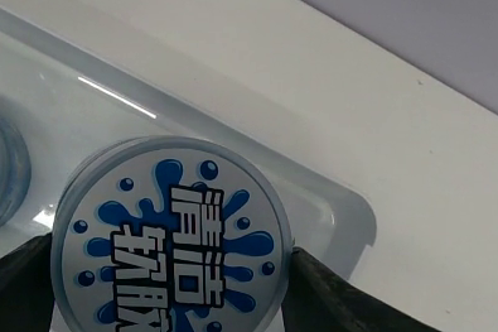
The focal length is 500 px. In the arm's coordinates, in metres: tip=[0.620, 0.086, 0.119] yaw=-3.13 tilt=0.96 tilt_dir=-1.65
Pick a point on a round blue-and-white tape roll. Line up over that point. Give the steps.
Round blue-and-white tape roll: at (170, 251)
Spot straight below the gripper: (169, 254)
Error right in the image ≈ -0.002 m
Error up in the image ≈ 0.001 m
Image right, in the arm's axes = (cos(yaw), sin(yaw)) = (cos(-3.13), sin(-3.13)) = (-1.000, -0.012)
Image up, in the arm's axes = (-sin(yaw), cos(yaw)) = (0.012, -1.000)
Move = error right × image right + error up × image up = -0.002 × (-1.000, -0.012) + 0.001 × (0.012, -1.000) = (0.002, -0.001) m
Goal = tip + move = (0.620, 0.086) + (0.002, -0.001) = (0.622, 0.085) m
Length of the move = √(0.002² + (-0.001)²) = 0.002 m
Already lined up (within 0.02 m)? 0.002 < 0.02, so yes
